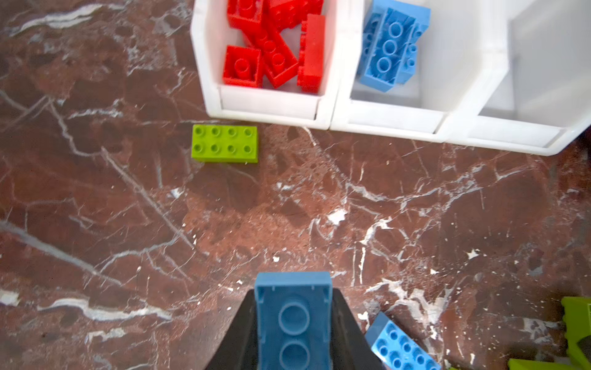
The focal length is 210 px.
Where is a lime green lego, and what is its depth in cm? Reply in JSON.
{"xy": [220, 143], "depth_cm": 20.9}
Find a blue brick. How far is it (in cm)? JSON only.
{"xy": [388, 57], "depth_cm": 20.7}
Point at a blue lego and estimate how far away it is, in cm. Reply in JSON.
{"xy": [292, 296], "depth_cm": 8.3}
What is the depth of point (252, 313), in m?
0.078
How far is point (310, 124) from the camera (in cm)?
20.3
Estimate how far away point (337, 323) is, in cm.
7.5
